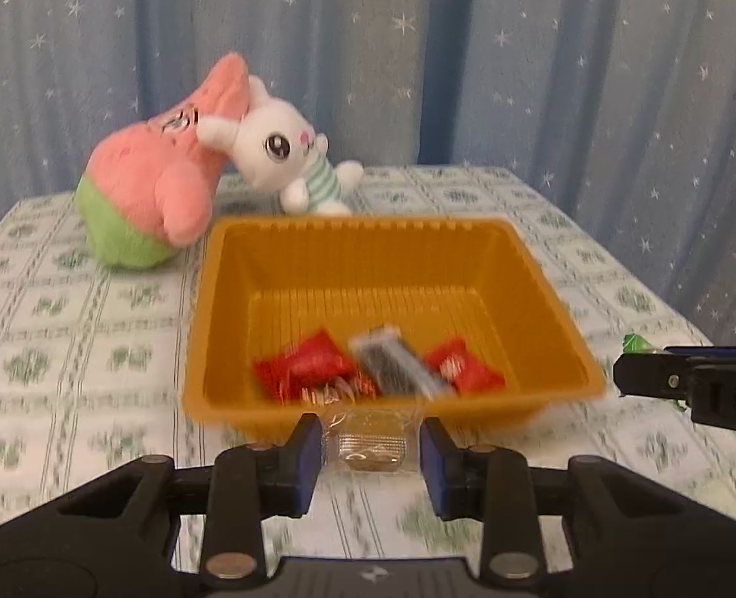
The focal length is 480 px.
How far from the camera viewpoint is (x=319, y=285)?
43.3 centimetres

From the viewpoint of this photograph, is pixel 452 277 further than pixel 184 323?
Yes

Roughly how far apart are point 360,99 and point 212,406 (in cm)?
55.3

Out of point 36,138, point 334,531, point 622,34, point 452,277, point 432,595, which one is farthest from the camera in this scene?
point 36,138

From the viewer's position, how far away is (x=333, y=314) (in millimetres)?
413

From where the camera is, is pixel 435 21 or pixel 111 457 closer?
pixel 111 457

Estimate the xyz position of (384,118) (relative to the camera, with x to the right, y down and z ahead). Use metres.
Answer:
(0.024, -0.265, 0.674)

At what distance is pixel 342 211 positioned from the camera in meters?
0.502

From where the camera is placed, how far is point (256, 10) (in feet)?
2.067

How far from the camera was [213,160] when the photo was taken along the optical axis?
460 mm

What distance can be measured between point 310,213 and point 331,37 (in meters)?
0.347

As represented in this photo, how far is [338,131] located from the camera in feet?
2.355

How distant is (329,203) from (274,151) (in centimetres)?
8.4

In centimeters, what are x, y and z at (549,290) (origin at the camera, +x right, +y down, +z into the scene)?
(14.4, -0.7, 36.6)

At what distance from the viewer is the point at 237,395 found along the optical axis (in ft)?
1.047

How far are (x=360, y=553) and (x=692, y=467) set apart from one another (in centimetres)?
26.7

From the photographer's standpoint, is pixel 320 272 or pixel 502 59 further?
pixel 502 59

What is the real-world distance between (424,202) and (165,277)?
1.114ft

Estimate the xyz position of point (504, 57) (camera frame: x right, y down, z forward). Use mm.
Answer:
(216, -387, 682)

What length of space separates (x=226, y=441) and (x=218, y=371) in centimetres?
5.1

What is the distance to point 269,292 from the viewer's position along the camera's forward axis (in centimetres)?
42.6

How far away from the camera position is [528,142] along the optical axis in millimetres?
765

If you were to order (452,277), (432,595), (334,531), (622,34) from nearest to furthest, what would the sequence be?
(432,595)
(334,531)
(452,277)
(622,34)
